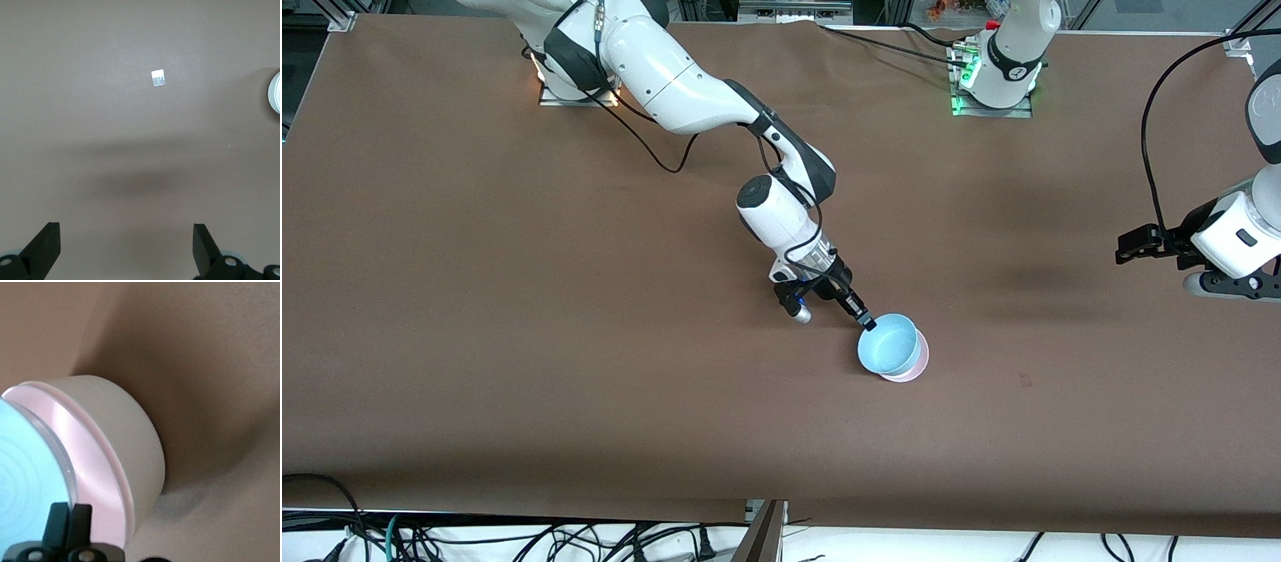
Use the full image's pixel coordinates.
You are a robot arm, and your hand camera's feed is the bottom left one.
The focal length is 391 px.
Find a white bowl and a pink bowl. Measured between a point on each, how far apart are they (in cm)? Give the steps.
White bowl: at (133, 433), depth ≈ 22.2 cm
Pink bowl: at (89, 474), depth ≈ 23.1 cm
Difference across the image ≈ 3.6 cm
Depth difference = 23.1 - 22.2 = 0.9 cm
Distance = √(difference across the image² + depth difference²) = √(3.6² + 0.9²) = 3.7 cm
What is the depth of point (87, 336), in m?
0.26
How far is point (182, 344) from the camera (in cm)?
20.9
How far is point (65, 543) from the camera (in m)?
0.13
